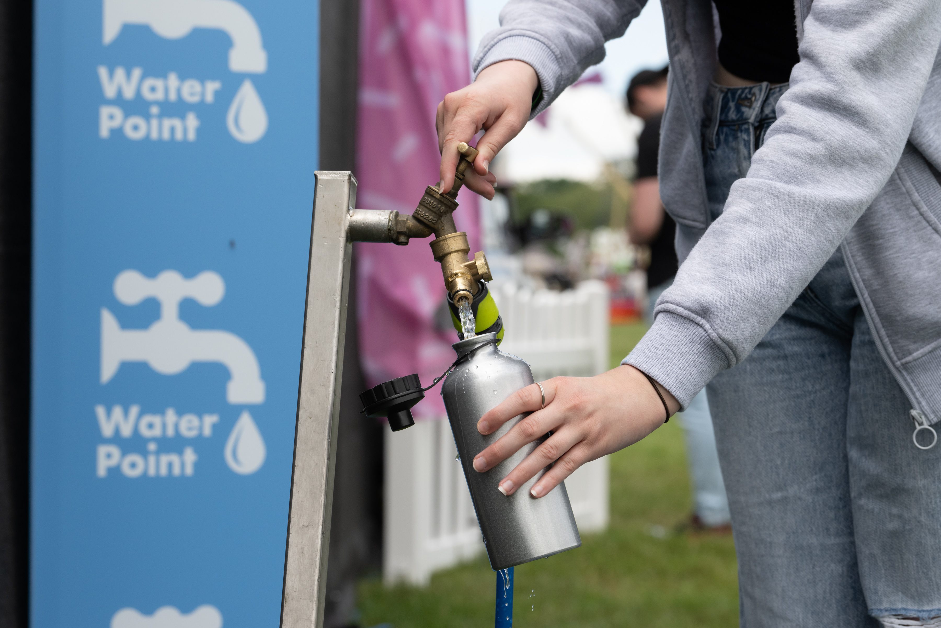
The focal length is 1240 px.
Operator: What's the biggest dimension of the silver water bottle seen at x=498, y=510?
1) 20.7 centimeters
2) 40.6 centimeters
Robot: 1) 20.7 centimeters
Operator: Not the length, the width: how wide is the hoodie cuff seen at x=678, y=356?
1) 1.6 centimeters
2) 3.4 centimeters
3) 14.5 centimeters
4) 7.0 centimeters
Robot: 4) 7.0 centimeters
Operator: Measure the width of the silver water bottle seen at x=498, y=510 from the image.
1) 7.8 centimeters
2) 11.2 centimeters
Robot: 1) 7.8 centimeters
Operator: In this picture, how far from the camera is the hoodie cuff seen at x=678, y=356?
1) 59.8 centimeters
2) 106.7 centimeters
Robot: 2) 106.7 centimeters
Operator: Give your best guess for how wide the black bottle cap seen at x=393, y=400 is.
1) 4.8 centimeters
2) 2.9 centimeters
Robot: 1) 4.8 centimeters
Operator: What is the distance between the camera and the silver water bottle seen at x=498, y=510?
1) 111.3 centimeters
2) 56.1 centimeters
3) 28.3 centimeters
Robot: 1) 111.3 centimeters
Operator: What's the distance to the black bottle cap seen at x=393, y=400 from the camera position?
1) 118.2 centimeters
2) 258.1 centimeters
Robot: 1) 118.2 centimeters
